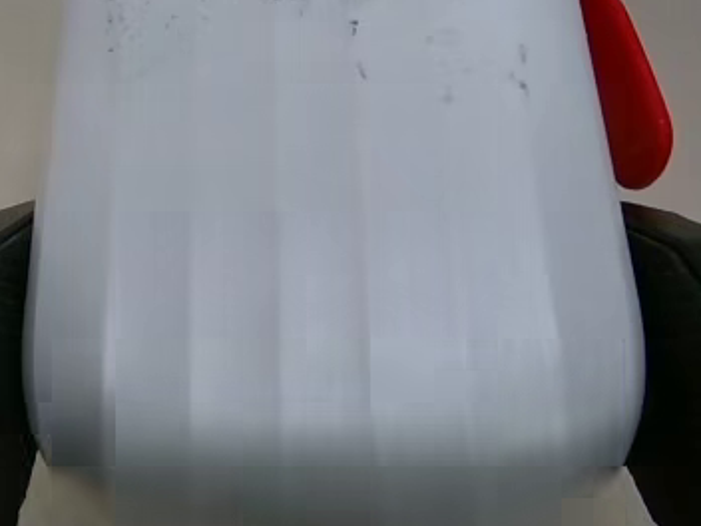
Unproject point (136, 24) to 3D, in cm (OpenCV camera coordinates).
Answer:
(-2.2, -2.5, 7.7)

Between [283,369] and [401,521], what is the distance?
16mm

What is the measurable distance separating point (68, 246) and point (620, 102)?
68 millimetres

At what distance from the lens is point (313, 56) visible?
7.6 cm

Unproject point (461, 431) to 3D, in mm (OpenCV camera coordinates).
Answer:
(9, 14, 67)

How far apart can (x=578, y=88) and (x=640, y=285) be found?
0.02m

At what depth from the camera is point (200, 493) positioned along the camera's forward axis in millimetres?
68

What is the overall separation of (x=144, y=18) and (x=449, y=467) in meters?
0.05

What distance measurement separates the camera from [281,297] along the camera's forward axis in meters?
0.07

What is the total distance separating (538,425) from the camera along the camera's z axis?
67 millimetres

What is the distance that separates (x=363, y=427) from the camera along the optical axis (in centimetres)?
6.7

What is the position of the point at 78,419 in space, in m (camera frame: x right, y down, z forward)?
(-0.024, 0.014, 0.067)

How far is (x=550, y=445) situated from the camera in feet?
0.22

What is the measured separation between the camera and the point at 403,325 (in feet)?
0.23

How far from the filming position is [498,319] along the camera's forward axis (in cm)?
6.9

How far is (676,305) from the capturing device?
78mm
